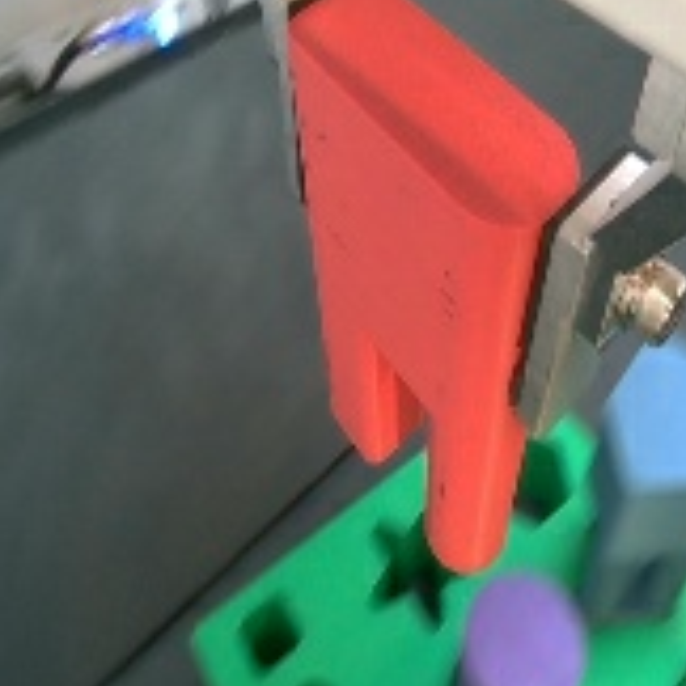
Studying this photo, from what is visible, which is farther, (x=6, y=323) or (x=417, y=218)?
(x=6, y=323)

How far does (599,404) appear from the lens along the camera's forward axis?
1.496 feet

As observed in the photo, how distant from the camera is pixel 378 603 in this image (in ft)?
1.14

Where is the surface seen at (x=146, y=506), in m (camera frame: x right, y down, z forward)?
(-0.110, 0.069, 0.376)

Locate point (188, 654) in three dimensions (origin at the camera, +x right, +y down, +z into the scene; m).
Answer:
(-0.088, 0.133, 0.375)

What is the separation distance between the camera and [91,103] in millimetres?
377

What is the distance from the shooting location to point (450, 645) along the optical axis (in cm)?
31.6

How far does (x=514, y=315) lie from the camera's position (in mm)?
120

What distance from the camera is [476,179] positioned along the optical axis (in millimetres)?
113

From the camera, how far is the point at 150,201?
387 millimetres

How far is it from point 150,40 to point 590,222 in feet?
2.05

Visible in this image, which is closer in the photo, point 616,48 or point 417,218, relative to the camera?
point 417,218

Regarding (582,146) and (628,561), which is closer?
(628,561)

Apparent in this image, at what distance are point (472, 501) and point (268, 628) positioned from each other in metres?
0.22

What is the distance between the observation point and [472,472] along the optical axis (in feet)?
0.51

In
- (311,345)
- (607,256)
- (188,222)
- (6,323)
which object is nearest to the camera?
(607,256)

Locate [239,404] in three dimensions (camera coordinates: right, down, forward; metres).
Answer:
(-0.062, 0.028, 0.404)

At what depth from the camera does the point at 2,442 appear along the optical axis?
0.35 meters

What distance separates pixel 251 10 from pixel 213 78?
46 mm

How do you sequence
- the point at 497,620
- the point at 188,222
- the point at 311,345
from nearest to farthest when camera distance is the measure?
1. the point at 497,620
2. the point at 188,222
3. the point at 311,345

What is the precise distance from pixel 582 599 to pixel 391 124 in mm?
255

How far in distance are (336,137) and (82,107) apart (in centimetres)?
28.3

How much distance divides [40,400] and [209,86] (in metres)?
0.17
